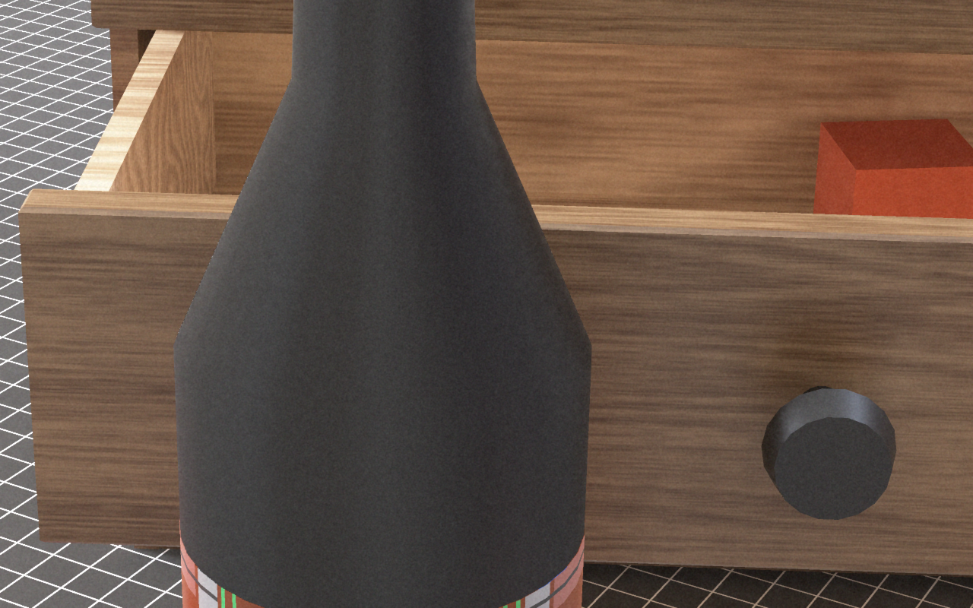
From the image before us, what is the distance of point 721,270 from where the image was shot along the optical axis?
50.2 centimetres

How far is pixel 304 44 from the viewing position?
40.2 centimetres

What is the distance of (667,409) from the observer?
0.516 meters

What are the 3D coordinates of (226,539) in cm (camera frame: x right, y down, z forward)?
(-4.6, 4.2, 42.1)

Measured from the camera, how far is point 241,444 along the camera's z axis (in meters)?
0.410

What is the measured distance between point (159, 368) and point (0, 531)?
24.3 cm

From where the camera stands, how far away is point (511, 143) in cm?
72.1

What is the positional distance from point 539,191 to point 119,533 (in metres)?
0.233

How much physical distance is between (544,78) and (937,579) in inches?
7.57

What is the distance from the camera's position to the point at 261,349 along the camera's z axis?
40.6 cm

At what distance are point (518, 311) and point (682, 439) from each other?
117 mm

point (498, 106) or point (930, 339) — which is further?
point (498, 106)

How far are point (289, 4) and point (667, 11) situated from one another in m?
0.090

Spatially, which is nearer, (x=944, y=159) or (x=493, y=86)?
(x=944, y=159)

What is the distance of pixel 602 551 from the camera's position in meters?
0.531

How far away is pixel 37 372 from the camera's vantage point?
1.697 ft

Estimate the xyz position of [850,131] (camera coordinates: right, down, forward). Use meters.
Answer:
(0.103, -0.048, 0.674)

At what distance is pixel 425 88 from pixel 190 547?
9.8 centimetres

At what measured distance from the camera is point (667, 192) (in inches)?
28.57

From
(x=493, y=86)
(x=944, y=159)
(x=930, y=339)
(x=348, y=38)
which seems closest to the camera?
(x=348, y=38)

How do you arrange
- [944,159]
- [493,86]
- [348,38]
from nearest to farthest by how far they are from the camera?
[348,38] < [944,159] < [493,86]

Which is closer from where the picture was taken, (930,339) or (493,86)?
(930,339)

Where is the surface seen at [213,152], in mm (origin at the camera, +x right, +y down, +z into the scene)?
(-82, -46, 720)
